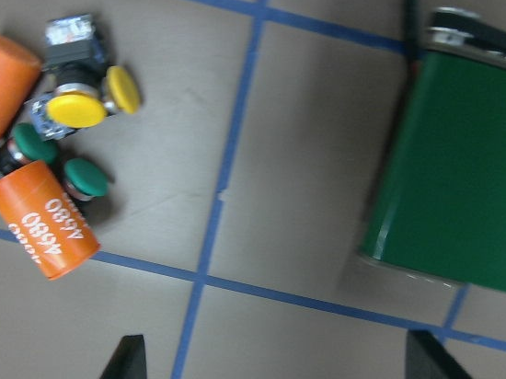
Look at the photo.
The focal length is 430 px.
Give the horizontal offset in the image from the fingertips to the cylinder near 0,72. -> 18.6 cm left
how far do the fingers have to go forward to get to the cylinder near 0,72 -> 16.2 cm
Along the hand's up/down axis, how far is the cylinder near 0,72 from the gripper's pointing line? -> 12.5 cm up
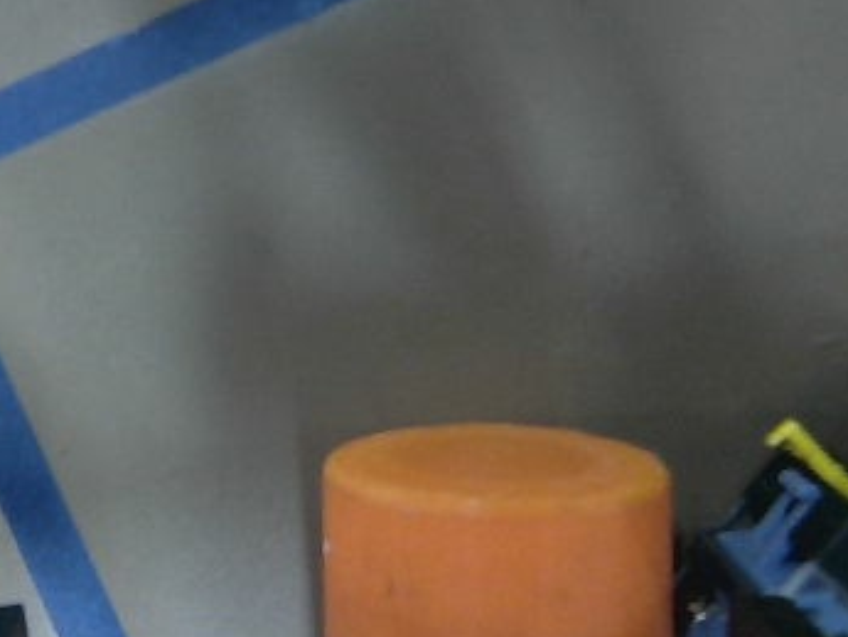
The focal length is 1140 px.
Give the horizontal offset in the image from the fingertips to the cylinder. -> 1.3 cm right
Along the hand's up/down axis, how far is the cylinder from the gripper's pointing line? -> 2.1 cm up
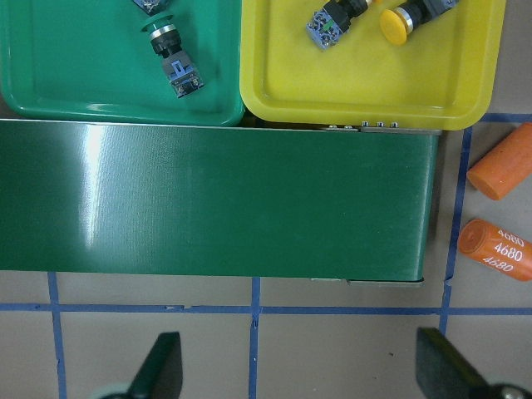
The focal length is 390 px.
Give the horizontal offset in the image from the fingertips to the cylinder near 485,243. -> 23.2 cm right
